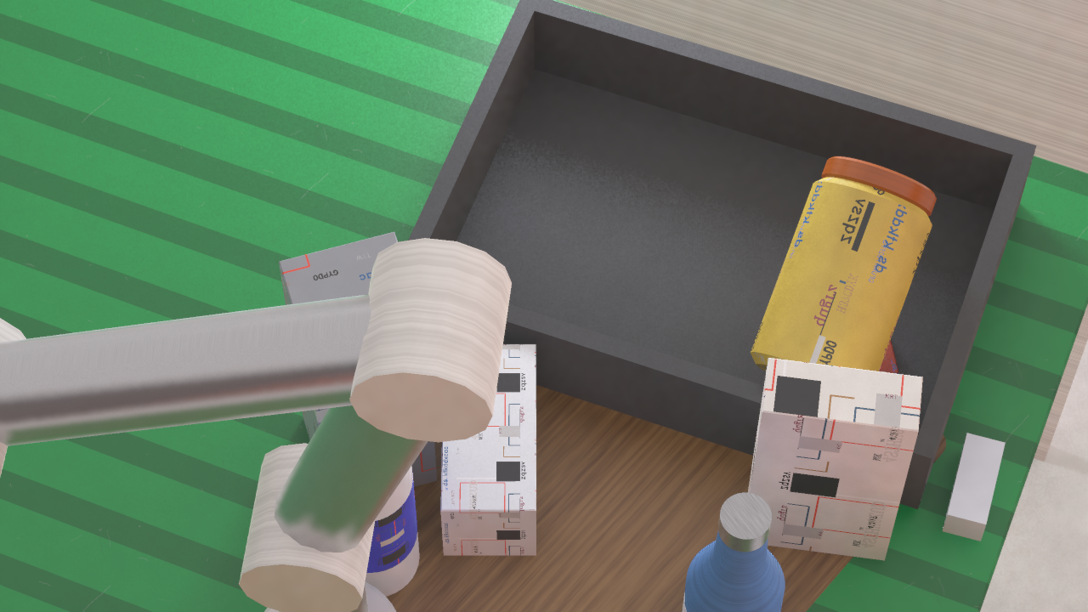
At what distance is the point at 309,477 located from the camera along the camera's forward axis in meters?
1.51

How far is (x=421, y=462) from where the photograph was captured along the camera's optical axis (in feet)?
5.93

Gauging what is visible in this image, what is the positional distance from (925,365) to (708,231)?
18.2 centimetres

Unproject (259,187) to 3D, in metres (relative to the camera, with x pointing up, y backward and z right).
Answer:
(0.085, -1.956, -0.205)

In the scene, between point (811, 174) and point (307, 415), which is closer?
point (307, 415)

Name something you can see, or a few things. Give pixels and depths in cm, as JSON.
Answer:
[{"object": "box", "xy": [834, 455], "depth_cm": 169.0}]

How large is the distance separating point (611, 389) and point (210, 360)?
1.630ft

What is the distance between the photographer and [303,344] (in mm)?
1380

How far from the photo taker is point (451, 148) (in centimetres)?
188.4

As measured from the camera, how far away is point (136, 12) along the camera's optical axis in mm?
2034

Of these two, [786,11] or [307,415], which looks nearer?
[307,415]

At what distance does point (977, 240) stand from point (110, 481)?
0.63 m

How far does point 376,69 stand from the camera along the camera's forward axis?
2.01 meters

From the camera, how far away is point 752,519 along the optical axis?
156.7 cm

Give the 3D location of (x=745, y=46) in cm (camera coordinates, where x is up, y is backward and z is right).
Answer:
(21.8, -228.2, 16.9)

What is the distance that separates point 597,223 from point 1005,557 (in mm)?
837

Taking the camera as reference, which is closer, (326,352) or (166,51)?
(326,352)

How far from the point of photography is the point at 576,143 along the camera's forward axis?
1973 millimetres
